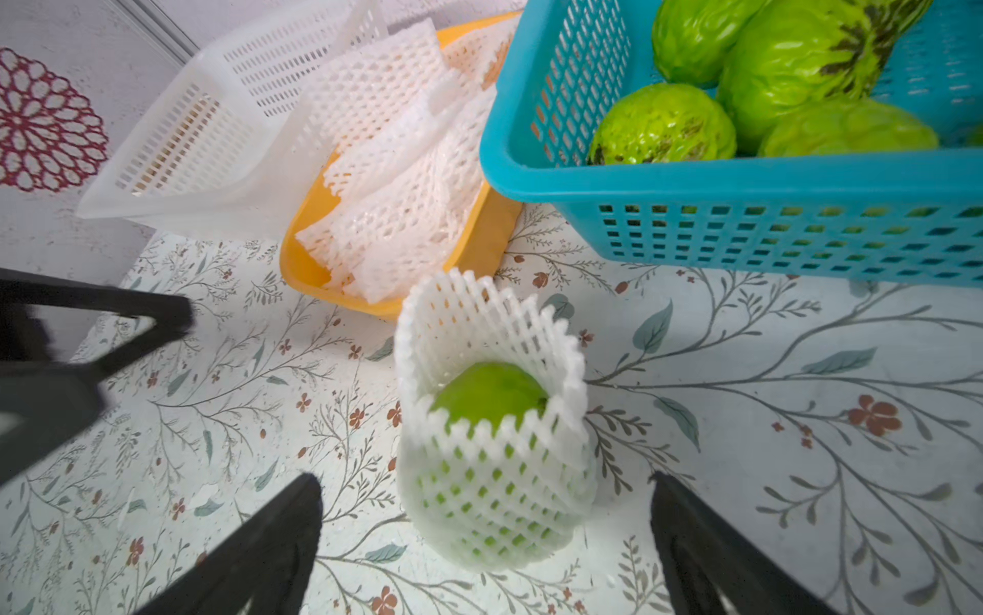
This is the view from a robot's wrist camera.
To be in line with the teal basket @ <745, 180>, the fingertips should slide 7.5cm right.
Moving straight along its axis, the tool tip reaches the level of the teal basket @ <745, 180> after 4.3cm.
